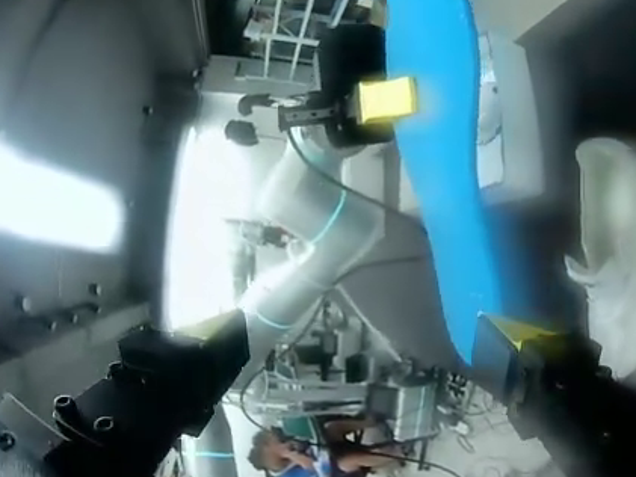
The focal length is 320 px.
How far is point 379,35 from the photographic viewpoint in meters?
0.238

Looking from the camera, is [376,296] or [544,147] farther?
[376,296]

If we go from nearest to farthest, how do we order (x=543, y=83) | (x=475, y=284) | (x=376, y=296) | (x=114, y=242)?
(x=475, y=284) < (x=543, y=83) < (x=376, y=296) < (x=114, y=242)

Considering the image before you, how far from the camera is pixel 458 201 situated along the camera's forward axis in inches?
5.60

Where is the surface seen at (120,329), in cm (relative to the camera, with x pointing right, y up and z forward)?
(-268.4, -128.6, 357.7)

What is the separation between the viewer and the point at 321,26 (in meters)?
3.514

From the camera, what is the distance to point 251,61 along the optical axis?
15.112ft

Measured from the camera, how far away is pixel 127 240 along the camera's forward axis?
4294mm

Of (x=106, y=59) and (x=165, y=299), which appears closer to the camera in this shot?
(x=106, y=59)

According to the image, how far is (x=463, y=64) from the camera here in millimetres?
112

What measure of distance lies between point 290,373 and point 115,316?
2383 mm

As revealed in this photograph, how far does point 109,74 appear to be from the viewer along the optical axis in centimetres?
276.6

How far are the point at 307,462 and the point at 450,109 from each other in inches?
95.26

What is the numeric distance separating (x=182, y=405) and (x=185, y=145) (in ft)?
16.376

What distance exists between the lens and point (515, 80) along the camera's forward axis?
41.6cm

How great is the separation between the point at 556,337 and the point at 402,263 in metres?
0.908

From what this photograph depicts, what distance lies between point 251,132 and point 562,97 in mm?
4486

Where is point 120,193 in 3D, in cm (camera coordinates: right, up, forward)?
(-285.7, 52.9, 390.4)

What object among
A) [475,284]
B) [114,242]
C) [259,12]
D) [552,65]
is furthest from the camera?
[114,242]

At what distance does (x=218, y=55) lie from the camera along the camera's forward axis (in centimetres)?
459.1

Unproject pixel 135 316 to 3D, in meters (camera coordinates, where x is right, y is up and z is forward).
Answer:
(-2.720, -1.204, 4.076)

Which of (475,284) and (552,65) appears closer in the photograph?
(475,284)

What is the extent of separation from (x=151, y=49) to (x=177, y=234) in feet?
8.643
